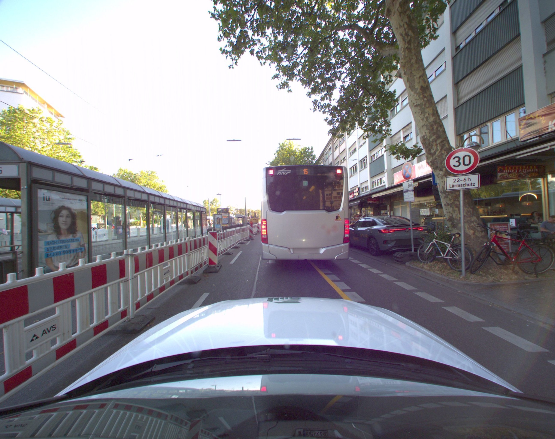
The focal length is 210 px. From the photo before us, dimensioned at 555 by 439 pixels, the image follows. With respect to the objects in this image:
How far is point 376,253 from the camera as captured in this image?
8295 millimetres

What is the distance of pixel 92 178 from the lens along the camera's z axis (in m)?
5.47

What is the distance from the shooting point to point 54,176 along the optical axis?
4.49 metres

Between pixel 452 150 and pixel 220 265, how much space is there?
691 cm

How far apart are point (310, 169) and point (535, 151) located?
7.16 m

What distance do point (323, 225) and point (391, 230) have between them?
3.50 m

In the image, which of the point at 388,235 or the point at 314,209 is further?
the point at 388,235

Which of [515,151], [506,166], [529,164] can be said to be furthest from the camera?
[529,164]

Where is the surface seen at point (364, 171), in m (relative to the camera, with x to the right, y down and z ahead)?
(9.77, -5.42, 24.27)

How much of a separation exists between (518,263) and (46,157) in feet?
36.5

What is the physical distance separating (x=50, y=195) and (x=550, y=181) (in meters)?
15.5

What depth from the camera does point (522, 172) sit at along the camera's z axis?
7.88m

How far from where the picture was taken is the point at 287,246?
228 inches

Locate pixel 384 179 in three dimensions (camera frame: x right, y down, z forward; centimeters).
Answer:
(990, -367, 2006)

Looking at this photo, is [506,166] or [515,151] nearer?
[515,151]

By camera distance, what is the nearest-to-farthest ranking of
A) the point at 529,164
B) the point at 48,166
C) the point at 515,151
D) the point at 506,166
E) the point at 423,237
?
the point at 48,166 → the point at 423,237 → the point at 515,151 → the point at 506,166 → the point at 529,164

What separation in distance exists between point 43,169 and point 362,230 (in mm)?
10076

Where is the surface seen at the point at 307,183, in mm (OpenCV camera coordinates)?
(729, -969, 5812)

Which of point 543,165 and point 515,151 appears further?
point 543,165

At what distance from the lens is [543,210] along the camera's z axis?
7.93 m

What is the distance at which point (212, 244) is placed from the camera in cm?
652

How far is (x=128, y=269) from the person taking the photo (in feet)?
9.81

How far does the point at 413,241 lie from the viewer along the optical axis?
7.64 metres
